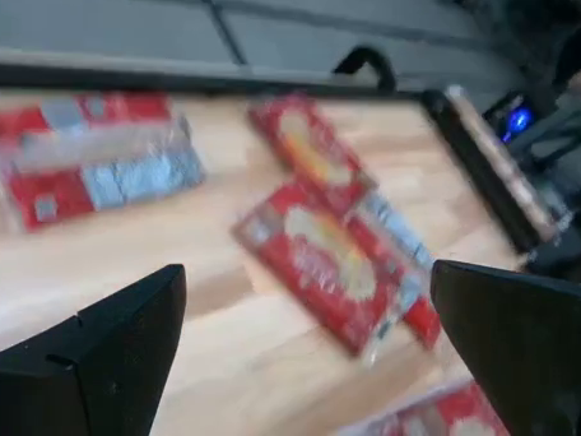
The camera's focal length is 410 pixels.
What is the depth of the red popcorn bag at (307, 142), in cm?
49.4
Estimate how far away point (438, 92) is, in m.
0.762
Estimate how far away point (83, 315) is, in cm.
7.7
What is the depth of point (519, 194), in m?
0.725
